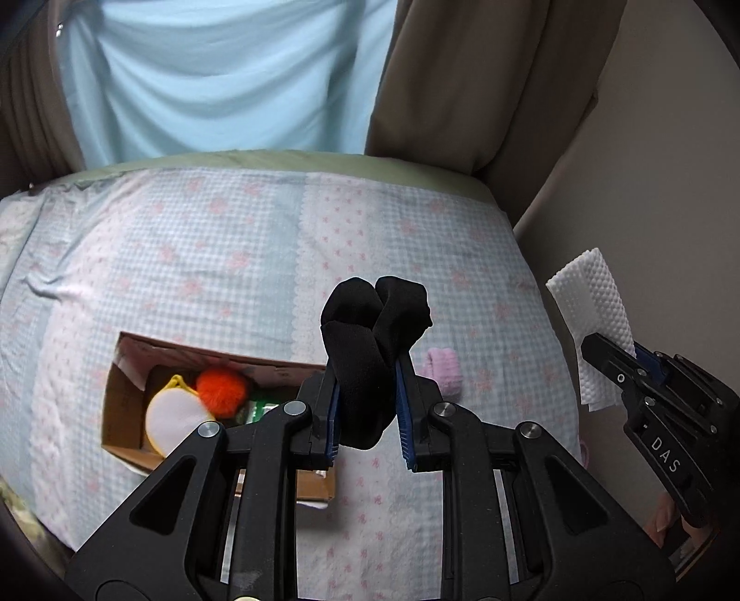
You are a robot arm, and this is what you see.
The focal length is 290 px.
depth margin the bed located at (194,259) over the orange pom-pom located at (221,388) = 16.7 cm
the bunched black cloth located at (374,351) observed depth = 10.3 cm
viewer distance to point (378,177) = 69.6 cm
point (264,120) distance from lens = 81.5 cm
